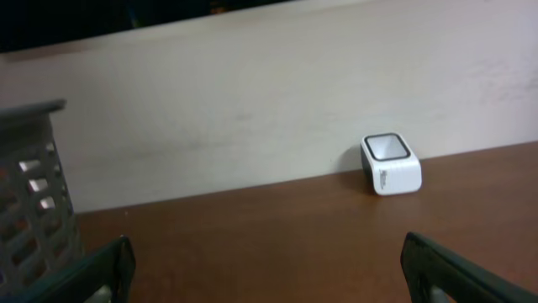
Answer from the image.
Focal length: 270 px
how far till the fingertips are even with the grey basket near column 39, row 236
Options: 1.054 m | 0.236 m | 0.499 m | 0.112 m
0.112 m
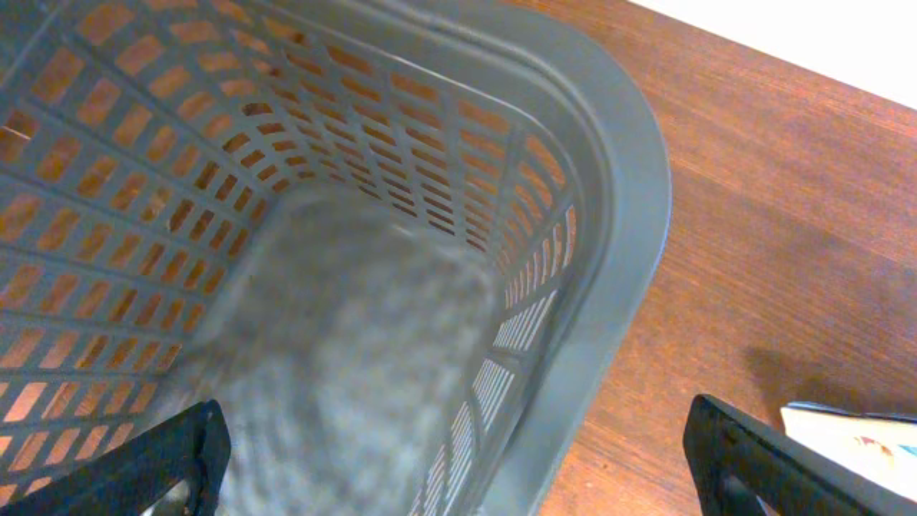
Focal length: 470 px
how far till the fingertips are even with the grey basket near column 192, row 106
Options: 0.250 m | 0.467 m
0.250 m
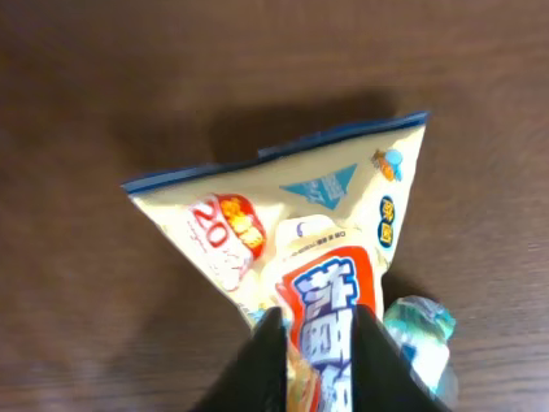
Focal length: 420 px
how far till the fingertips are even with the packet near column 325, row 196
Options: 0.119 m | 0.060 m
0.060 m
